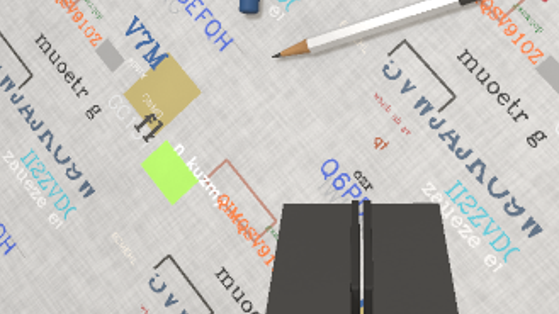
[INFO] which nearer pixel [28, 184] vs pixel [369, 72]: pixel [369, 72]
[INFO] estimated depth of the pencil at [384, 21]: 0.378m
[INFO] pixel [534, 184] depth from viewpoint: 0.363m
[INFO] farther item, pixel [155, 233] vs pixel [505, 72]: pixel [155, 233]
